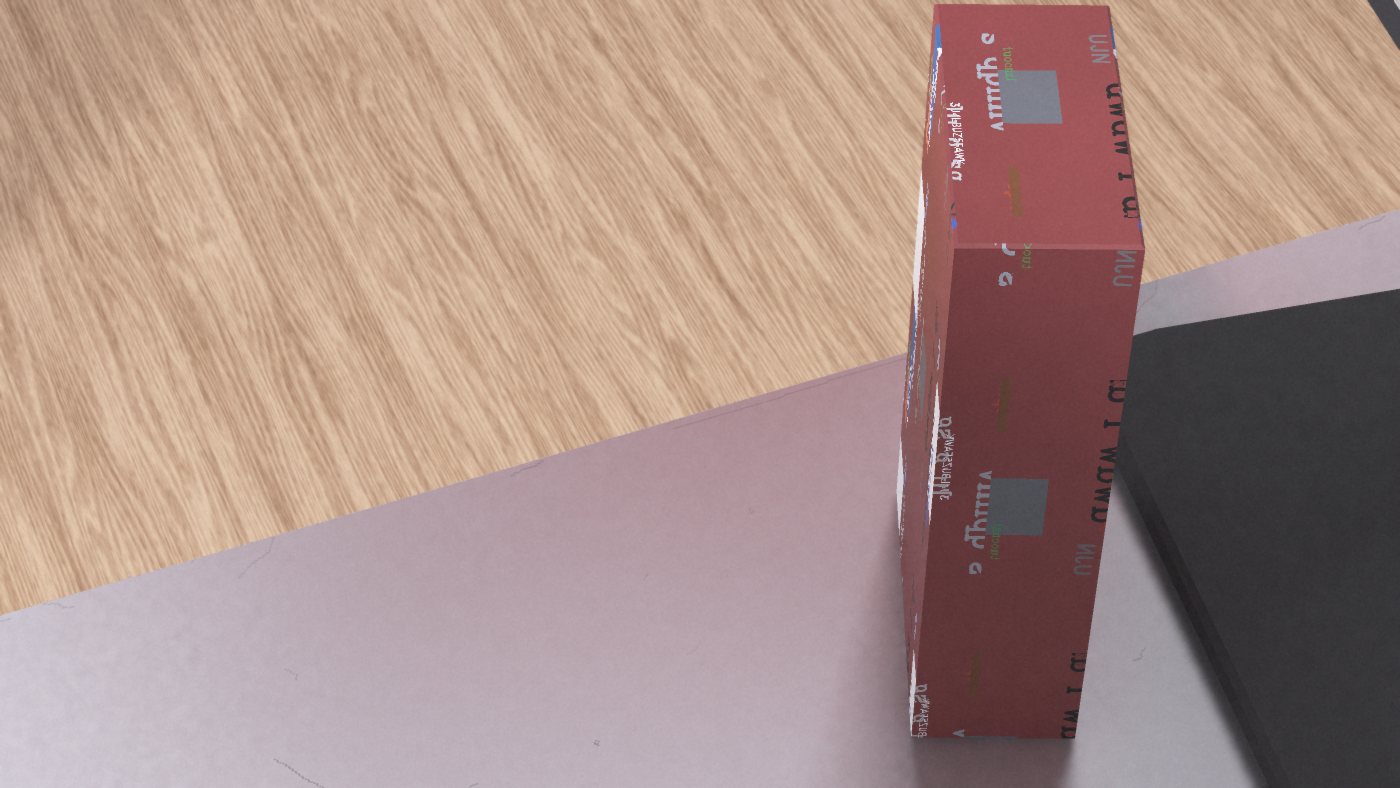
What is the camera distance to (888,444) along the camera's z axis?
0.872 metres

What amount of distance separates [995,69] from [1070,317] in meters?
0.065

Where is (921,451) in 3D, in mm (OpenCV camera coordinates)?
(53, 14, 771)

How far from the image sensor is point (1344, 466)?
0.853m

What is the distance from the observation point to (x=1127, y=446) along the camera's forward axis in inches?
33.79

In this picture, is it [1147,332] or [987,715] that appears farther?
[1147,332]

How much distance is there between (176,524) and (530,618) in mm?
1012

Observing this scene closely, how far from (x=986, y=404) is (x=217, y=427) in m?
1.196

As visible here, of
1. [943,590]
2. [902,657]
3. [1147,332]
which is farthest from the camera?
[1147,332]

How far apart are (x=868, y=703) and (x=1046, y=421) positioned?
118 mm

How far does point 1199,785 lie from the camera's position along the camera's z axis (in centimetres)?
78.8

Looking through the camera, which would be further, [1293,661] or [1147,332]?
[1147,332]

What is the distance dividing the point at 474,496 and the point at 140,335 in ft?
3.597

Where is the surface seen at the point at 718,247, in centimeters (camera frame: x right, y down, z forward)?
(1.1, -9.0, 197.8)

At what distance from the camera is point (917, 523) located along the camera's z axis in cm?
78.2

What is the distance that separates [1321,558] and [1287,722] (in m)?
0.057

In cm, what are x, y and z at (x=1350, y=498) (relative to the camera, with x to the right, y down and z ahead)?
(17.1, 2.8, 84.5)

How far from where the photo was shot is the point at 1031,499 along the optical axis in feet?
2.419

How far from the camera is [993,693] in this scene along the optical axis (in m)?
0.785

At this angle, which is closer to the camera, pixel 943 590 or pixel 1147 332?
pixel 943 590

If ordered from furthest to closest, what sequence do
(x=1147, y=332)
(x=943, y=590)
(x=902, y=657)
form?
(x=1147, y=332) > (x=902, y=657) > (x=943, y=590)

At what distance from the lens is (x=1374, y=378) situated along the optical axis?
878mm

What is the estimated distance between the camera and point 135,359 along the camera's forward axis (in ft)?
6.236
